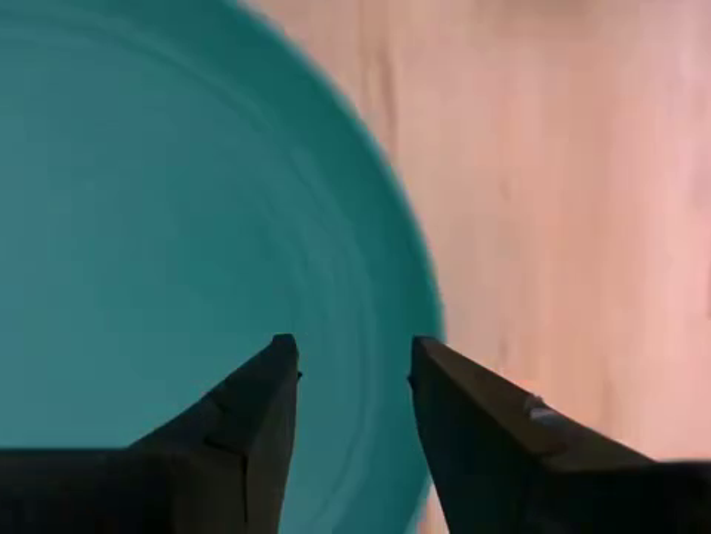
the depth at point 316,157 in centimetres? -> 16.7
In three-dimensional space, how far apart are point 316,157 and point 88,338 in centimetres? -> 10.1
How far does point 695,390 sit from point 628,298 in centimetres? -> 6.4
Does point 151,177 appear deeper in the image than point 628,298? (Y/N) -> N
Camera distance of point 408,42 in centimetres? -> 17.3
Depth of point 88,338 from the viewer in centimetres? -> 15.7
